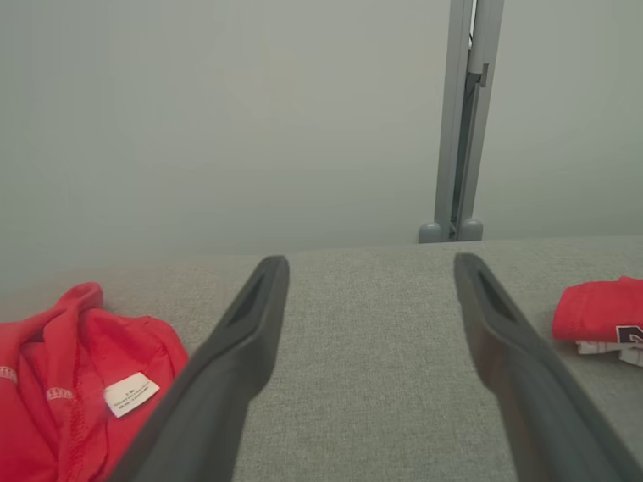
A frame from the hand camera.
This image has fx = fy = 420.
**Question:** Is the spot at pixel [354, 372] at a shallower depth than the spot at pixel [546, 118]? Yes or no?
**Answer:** yes

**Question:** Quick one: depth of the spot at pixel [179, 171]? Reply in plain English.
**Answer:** Depth: 27.0 inches.

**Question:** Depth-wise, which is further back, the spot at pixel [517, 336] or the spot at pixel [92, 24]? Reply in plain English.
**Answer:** The spot at pixel [92, 24] is the more distant one.

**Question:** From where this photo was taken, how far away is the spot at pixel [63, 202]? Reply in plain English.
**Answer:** It's about 28.6 inches away.

